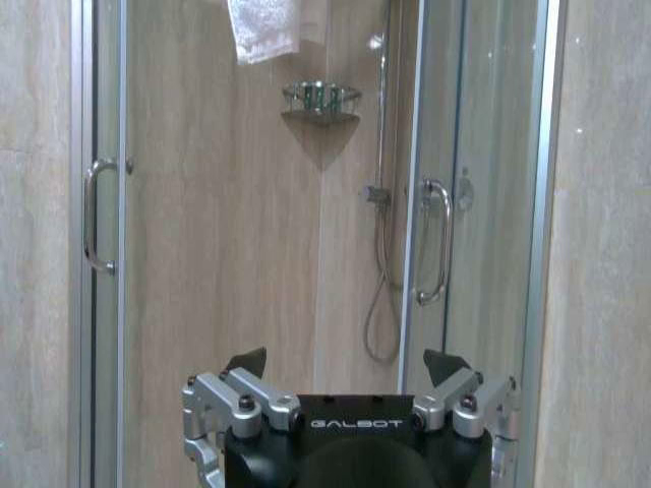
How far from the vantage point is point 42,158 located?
841 mm

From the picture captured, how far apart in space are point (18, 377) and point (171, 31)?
0.83m

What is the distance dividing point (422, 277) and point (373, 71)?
32.30 inches

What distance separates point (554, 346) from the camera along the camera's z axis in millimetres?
730

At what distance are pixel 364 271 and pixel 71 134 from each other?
0.91 meters

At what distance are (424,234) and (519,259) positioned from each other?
1.236 ft

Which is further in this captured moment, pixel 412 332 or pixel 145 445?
pixel 145 445

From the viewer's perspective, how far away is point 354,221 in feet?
4.05

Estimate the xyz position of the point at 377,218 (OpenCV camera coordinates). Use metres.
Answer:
(0.158, -0.080, 1.112)

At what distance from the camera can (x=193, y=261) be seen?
3.599 ft

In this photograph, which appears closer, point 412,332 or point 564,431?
point 412,332

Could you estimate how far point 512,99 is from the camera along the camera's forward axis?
72.5 cm

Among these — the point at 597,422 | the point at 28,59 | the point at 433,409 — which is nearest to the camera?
the point at 433,409

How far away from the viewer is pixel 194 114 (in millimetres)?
1074

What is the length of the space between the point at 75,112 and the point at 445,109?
92.3cm

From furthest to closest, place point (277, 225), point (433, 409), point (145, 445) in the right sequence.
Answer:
1. point (277, 225)
2. point (145, 445)
3. point (433, 409)

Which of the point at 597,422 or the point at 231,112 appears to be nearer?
the point at 597,422

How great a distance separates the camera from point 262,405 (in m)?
0.13

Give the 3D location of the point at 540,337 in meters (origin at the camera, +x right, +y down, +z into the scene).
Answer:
(0.472, 0.147, 0.744)

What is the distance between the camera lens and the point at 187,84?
1056 mm

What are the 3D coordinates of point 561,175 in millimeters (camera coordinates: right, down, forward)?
(492, -119, 706)

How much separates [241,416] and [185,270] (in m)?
1.06

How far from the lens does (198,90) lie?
1077mm
